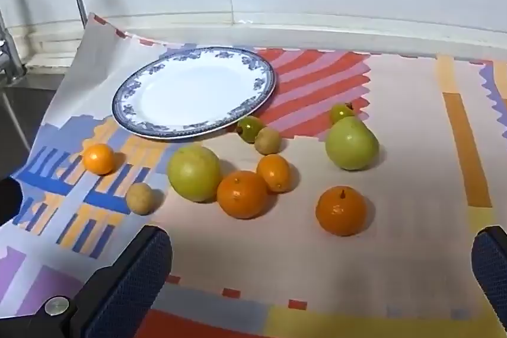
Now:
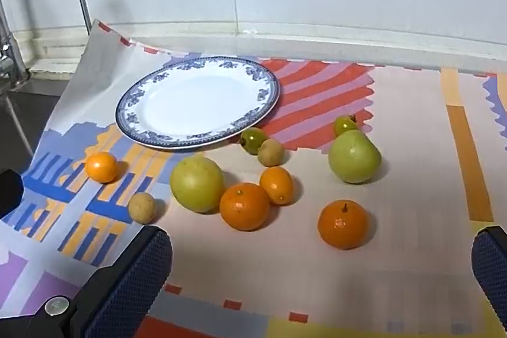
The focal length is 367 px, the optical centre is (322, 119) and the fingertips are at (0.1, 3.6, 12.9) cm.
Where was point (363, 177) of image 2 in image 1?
[360, 163]
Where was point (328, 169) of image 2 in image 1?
[325, 157]
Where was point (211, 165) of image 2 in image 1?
[208, 154]
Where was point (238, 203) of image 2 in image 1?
[236, 191]
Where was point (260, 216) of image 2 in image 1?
[258, 204]
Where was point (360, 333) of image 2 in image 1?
[359, 320]
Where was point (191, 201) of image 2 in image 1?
[189, 190]
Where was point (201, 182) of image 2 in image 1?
[198, 171]
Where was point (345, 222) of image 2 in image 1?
[343, 209]
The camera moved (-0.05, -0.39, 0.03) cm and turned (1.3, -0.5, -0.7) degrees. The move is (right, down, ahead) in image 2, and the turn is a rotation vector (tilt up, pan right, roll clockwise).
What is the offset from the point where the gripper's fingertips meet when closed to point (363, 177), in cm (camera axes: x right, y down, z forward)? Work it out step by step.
Match in image 1: (360, 163)
Lens distortion: small
With the camera's turn undone = (360, 163) rotated by (-1.3, 0.5, 0.7) degrees = (363, 172)
Parallax in y = 172 − 177 = -5 px, too small to triangulate
Depth ≈ 33.1 cm
Right of the camera = (x − centre x) × depth / focal length = (363 − 322) × 33.1 / 367 = 3.7 cm
Down from the camera = (y − centre y) × depth / focal length = (177 − 119) × 33.1 / 367 = 5.2 cm
Offset = (right, down, depth) − fingertips = (3.7, 5.2, 33.1) − (0.1, 3.6, 12.9) = (3.6, 1.6, 20.2) cm
Between the fingers? no
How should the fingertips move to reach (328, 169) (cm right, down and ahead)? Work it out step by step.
Match in image 1: (325, 157)
Lens distortion: small
With the camera's turn undone = (325, 157) rotated by (-1.3, 0.5, 0.7) degrees = (328, 165)
Parallax in y = 165 − 169 = -4 px, too small to triangulate
Depth ≈ 36.4 cm
Right of the camera = (x − centre x) × depth / focal length = (328 − 322) × 36.4 / 367 = 0.6 cm
Down from the camera = (y − centre y) × depth / focal length = (169 − 119) × 36.4 / 367 = 5.0 cm
Offset = (right, down, depth) − fingertips = (0.6, 5.0, 36.4) − (0.1, 3.6, 12.9) = (0.5, 1.4, 23.5) cm
Between the fingers? no
